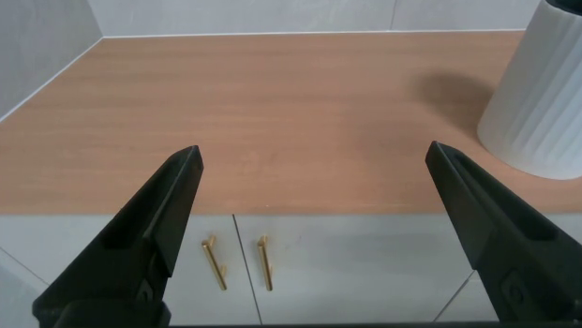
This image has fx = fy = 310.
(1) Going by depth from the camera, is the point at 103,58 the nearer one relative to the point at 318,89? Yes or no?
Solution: no
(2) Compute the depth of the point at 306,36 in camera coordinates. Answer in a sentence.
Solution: The z-distance from the camera to the point at 306,36 is 793 mm.
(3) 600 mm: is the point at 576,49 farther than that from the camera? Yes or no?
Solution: no
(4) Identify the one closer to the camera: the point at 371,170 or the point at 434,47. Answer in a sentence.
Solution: Of the two, the point at 371,170 and the point at 434,47, the one nearest the camera is the point at 371,170.
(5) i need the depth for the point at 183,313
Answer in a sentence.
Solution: The distance from the camera to the point at 183,313 is 678 mm.
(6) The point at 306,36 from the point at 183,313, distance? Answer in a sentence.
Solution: The direct distance between the point at 306,36 and the point at 183,313 works out to 733 mm.
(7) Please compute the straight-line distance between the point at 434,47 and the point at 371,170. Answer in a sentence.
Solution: distance from the point at 434,47 to the point at 371,170 is roughly 480 mm
